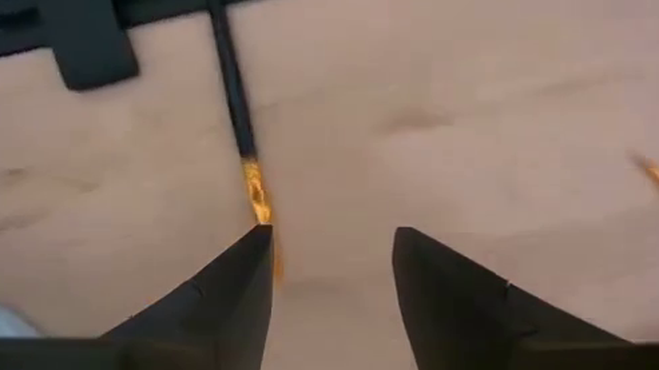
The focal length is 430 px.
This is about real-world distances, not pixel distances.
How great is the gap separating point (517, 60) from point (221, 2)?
0.109m

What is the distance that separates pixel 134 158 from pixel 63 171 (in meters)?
0.027

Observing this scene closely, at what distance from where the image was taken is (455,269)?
0.272 feet

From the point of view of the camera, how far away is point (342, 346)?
0.162 meters

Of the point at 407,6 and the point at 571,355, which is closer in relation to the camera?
the point at 571,355

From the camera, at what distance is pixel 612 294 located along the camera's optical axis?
16.8cm

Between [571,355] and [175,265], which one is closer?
[571,355]

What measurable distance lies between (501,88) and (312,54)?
70 mm

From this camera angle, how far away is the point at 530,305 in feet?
0.229

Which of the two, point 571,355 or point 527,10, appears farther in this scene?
point 527,10

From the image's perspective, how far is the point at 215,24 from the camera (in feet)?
0.502

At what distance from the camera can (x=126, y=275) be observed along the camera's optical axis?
156 millimetres

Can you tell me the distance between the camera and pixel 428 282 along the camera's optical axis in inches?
3.39

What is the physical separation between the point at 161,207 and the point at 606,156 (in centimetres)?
16.5

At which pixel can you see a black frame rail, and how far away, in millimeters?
(165, 0), 154 millimeters

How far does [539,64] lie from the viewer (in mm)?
163

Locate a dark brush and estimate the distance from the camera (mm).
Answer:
(234, 103), 154 mm

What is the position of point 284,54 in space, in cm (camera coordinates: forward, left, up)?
(15.7, 1.7, 4.7)

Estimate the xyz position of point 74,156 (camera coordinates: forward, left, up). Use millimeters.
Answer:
(153, 95, 10)
